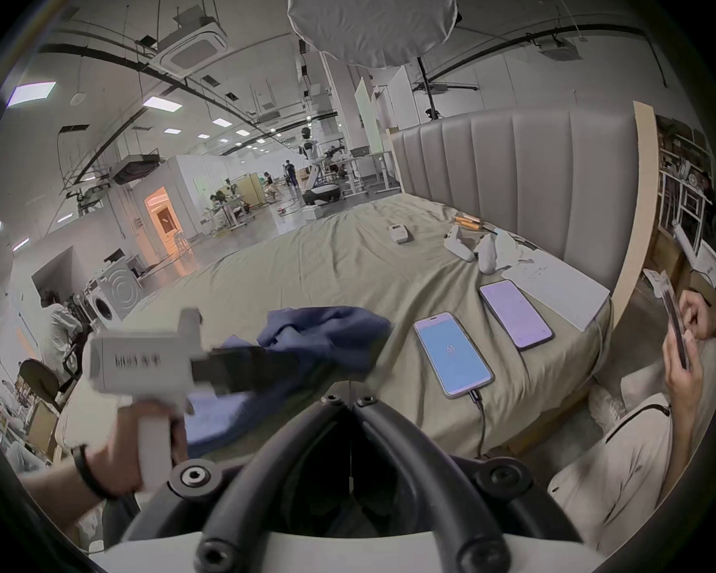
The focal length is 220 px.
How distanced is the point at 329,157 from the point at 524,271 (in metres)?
4.097

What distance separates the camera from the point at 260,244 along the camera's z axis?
1085mm

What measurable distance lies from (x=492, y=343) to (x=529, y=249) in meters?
0.304

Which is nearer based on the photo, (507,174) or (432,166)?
(507,174)

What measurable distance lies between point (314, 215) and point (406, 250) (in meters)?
2.889

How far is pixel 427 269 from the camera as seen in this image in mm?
504

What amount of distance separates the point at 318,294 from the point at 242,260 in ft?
2.005

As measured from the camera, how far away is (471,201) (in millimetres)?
657

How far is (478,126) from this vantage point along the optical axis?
1.535 ft

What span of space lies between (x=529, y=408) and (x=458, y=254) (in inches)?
14.98

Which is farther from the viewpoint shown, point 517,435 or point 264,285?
point 264,285

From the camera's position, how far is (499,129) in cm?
40.7

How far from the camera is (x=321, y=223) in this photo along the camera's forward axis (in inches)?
42.45

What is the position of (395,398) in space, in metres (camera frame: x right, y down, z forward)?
(0.051, 0.149, 0.273)

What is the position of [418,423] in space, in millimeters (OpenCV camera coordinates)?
(76, 167, 235)

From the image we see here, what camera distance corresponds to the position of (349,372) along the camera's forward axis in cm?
32.1

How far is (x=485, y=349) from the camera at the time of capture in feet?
0.956

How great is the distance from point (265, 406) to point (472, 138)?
0.804 metres

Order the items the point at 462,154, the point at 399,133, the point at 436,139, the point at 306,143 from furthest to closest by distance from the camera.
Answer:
the point at 306,143 > the point at 399,133 > the point at 436,139 > the point at 462,154

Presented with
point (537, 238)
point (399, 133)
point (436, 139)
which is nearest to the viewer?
point (537, 238)

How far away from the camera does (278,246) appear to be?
3.102 feet

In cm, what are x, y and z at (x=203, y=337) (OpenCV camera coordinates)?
(-41.3, 13.7, 49.6)

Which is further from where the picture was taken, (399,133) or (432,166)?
(399,133)
